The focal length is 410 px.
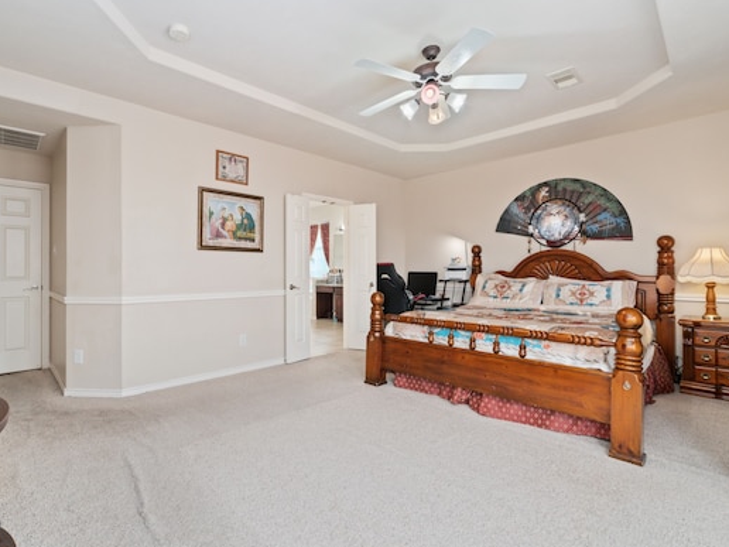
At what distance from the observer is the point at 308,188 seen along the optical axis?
5.08m

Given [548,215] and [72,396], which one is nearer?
[72,396]

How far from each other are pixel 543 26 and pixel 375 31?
1.07 m

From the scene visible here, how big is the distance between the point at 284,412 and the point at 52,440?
5.05 ft

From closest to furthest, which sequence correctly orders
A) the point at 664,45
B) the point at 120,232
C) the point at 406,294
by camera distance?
the point at 664,45 < the point at 120,232 < the point at 406,294

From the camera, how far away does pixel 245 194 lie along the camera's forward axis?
4.37 m

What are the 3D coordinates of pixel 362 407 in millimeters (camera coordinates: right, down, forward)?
(-29, 1076, 3316)

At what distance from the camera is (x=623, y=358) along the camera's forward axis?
2613mm

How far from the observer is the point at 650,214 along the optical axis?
14.8 feet

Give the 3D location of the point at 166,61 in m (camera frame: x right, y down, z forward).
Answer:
(-1.43, -1.52, 2.85)

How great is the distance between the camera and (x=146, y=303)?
366 cm

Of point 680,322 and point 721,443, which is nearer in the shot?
point 721,443

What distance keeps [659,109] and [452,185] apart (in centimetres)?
250

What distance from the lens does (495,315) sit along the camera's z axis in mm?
3916

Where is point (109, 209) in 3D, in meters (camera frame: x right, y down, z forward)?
(-2.27, -0.56, 3.50)

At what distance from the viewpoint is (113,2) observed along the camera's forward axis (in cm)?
226

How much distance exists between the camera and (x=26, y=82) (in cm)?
291

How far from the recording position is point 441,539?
5.77ft

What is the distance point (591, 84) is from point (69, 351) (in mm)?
5029

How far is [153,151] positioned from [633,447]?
4278 millimetres

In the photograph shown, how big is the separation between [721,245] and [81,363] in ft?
19.7

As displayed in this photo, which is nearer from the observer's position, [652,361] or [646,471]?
[646,471]

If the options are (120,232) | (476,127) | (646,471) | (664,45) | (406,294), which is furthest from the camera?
(406,294)
